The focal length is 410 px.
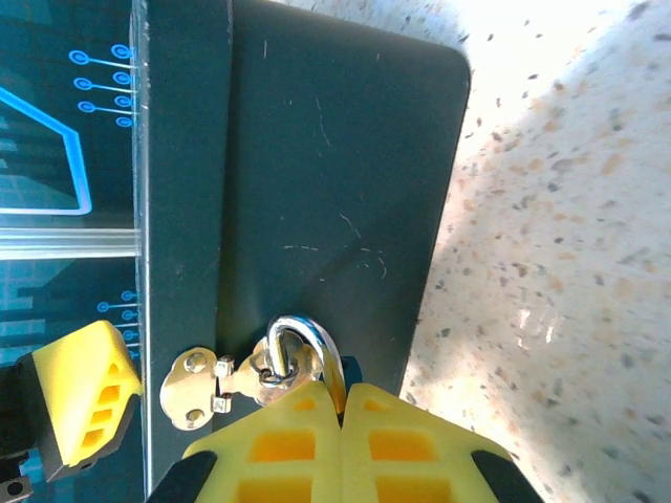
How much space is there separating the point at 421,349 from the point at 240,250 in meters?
0.064

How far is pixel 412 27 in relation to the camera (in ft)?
0.402

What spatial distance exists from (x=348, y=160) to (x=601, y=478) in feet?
0.261

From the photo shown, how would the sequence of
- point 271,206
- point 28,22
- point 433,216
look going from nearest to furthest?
point 271,206 < point 433,216 < point 28,22

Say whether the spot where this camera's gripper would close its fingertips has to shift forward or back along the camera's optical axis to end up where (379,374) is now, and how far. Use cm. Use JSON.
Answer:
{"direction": "forward", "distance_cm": 2.9}

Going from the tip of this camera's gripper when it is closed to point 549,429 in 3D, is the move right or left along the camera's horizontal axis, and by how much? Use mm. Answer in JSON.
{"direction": "right", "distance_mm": 43}

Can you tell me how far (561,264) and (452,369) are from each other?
43 millimetres

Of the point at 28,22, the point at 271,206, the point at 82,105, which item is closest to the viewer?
the point at 271,206

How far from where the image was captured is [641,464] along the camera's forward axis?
0.069 meters

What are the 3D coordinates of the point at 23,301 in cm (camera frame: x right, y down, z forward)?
(-52.8, 7.7, 68.4)

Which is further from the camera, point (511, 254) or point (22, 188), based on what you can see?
point (22, 188)

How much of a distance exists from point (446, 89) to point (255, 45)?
0.154 feet

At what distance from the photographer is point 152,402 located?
0.304 ft

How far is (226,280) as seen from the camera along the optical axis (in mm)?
90

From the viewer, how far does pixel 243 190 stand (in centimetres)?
8.5

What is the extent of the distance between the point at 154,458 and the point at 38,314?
29.39 inches

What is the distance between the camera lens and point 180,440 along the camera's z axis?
0.324 ft

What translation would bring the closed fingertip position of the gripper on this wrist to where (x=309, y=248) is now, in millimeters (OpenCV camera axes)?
(-8, -36, 3)

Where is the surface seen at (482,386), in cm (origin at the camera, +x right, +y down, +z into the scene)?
(3.6, 3.2, 10.0)

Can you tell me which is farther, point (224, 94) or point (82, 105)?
point (82, 105)

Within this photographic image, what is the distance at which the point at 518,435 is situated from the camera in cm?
9.1

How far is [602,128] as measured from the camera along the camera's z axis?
7.3 centimetres

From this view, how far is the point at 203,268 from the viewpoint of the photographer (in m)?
0.086

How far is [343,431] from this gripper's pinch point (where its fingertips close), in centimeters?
2.4

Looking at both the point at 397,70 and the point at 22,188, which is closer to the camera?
the point at 397,70

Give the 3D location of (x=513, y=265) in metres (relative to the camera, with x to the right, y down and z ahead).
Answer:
(0.039, 0.002, 0.092)
